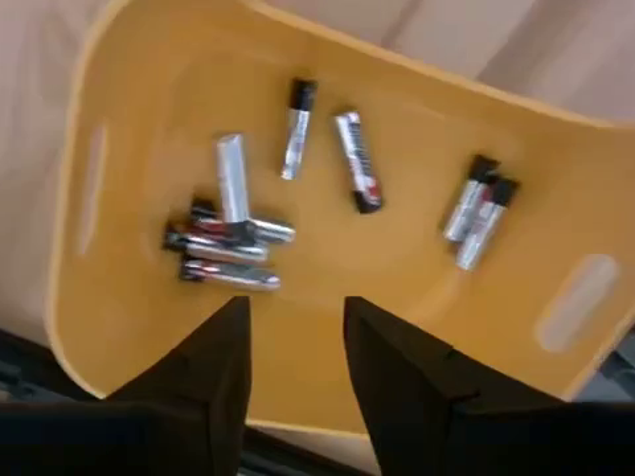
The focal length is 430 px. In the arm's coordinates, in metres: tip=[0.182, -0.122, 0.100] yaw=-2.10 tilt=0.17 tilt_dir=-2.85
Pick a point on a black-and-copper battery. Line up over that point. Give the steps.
Black-and-copper battery: pixel (249, 278)
Spot straight below the gripper: (251, 185)
Gap right in the image ≈ -0.004 m
Gap up in the image ≈ -0.043 m
Image right, in the arm's axes = (cos(yaw), sin(yaw)) = (cos(-2.10), sin(-2.10)) = (-0.505, -0.863)
Image up, in the arm's axes = (-sin(yaw), cos(yaw)) = (0.863, -0.505)
Move = gap right × image right + gap up × image up = -0.004 × (-0.505, -0.863) + (-0.043) × (0.863, -0.505) = (-0.035, 0.025) m
Target = tip + move = (0.182, -0.122) + (-0.035, 0.025) = (0.147, -0.097) m
Length of the move = √((-0.035)² + 0.025²) = 0.043 m
Already lined up (within 0.02 m)? 0.043 ≥ 0.02, so no
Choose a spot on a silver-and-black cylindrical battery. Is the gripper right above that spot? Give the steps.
Silver-and-black cylindrical battery: pixel (494, 206)
Spot straight below the gripper: (251, 185)
Gap right in the image ≈ 0.115 m
Gap up in the image ≈ -0.012 m
Image right, in the arm's axes = (cos(yaw), sin(yaw)) = (cos(-2.10), sin(-2.10)) = (-0.505, -0.863)
Image up, in the arm's axes = (-sin(yaw), cos(yaw)) = (0.863, -0.505)
Move = gap right × image right + gap up × image up = 0.115 × (-0.505, -0.863) + (-0.012) × (0.863, -0.505) = (-0.068, -0.093) m
Target = tip + move = (0.182, -0.122) + (-0.068, -0.093) = (0.114, -0.215) m
Length of the move = √((-0.068)² + (-0.093)²) = 0.115 m
Lined up (within 0.02 m)? 0.115 ≥ 0.02, so no
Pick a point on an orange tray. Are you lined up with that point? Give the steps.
Orange tray: pixel (191, 65)
Spot straight below the gripper: (251, 185)
Gap right in the image ≈ -0.025 m
Gap up in the image ≈ 0.053 m
Image right, in the arm's axes = (cos(yaw), sin(yaw)) = (cos(-2.10), sin(-2.10)) = (-0.505, -0.863)
Image up, in the arm's axes = (-sin(yaw), cos(yaw)) = (0.863, -0.505)
Move = gap right × image right + gap up × image up = -0.025 × (-0.505, -0.863) + 0.053 × (0.863, -0.505) = (0.058, -0.005) m
Target = tip + move = (0.182, -0.122) + (0.058, -0.005) = (0.240, -0.127) m
Length of the move = √(0.058² + (-0.005)²) = 0.058 m
Lined up (within 0.02 m)? 0.058 ≥ 0.02, so no
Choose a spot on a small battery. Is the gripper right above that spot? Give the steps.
Small battery: pixel (367, 184)
Spot straight below the gripper: (251, 185)
Gap right in the image ≈ 0.053 m
Gap up in the image ≈ 0.001 m
Image right, in the arm's axes = (cos(yaw), sin(yaw)) = (cos(-2.10), sin(-2.10)) = (-0.505, -0.863)
Image up, in the arm's axes = (-sin(yaw), cos(yaw)) = (0.863, -0.505)
Move = gap right × image right + gap up × image up = 0.053 × (-0.505, -0.863) + 0.001 × (0.863, -0.505) = (-0.026, -0.046) m
Target = tip + move = (0.182, -0.122) + (-0.026, -0.046) = (0.156, -0.168) m
Length of the move = √((-0.026)² + (-0.046)²) = 0.053 m
Lined up (within 0.02 m)? 0.053 ≥ 0.02, so no
